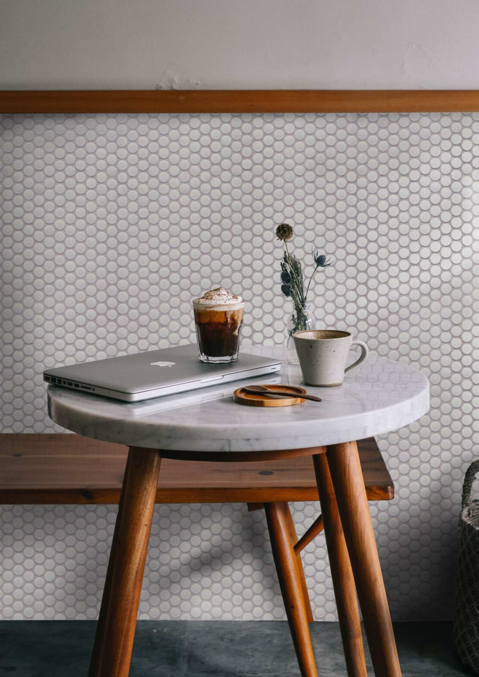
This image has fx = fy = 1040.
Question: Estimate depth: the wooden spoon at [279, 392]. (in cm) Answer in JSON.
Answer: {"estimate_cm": 155}

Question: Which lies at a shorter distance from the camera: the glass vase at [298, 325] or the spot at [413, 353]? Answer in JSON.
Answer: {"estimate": "glass vase at [298, 325]"}

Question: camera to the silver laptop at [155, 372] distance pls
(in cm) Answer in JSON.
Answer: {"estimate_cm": 164}

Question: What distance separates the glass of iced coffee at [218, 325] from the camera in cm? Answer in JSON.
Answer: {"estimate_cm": 170}

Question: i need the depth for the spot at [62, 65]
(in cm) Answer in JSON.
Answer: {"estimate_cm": 231}

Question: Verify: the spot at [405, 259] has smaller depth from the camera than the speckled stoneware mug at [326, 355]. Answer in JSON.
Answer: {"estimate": false}

